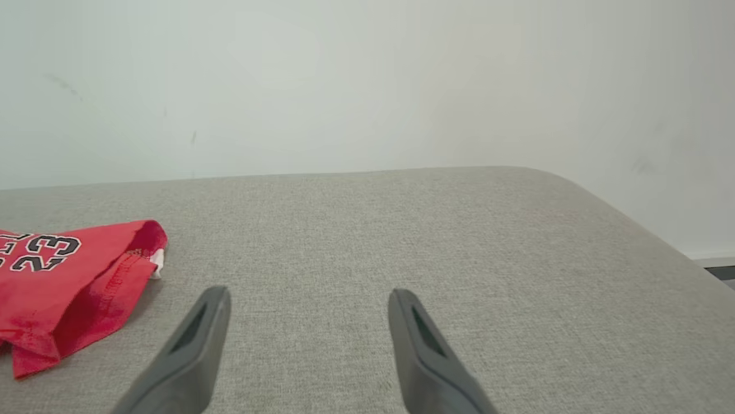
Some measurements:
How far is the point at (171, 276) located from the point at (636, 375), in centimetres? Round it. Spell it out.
twenty-six centimetres
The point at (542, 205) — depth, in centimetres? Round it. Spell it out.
thirty-nine centimetres
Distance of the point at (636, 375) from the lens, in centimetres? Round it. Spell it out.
twenty-one centimetres
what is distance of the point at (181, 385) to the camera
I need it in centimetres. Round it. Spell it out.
seven centimetres
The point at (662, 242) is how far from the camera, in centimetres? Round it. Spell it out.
thirty-five centimetres
